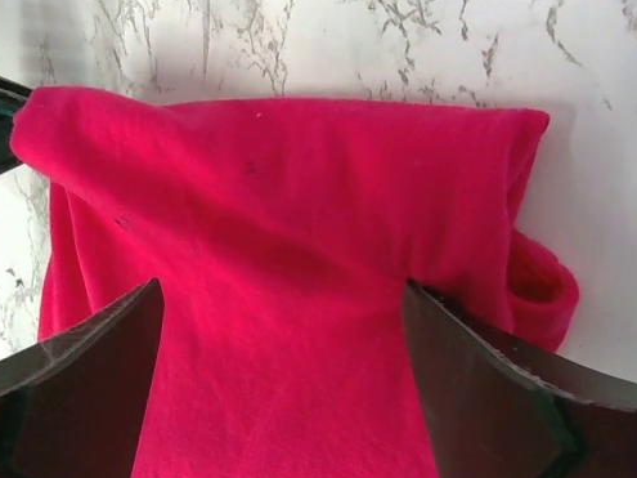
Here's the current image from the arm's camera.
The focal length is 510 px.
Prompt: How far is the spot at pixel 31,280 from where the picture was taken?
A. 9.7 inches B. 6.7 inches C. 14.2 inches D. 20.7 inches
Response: C. 14.2 inches

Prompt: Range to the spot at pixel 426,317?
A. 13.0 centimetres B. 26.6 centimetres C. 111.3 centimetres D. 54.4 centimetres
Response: A. 13.0 centimetres

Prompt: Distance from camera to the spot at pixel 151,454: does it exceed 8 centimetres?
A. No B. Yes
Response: B. Yes

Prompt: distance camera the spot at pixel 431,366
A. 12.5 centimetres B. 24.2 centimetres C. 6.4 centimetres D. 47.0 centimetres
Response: A. 12.5 centimetres

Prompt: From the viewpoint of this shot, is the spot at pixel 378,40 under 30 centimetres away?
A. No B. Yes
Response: B. Yes

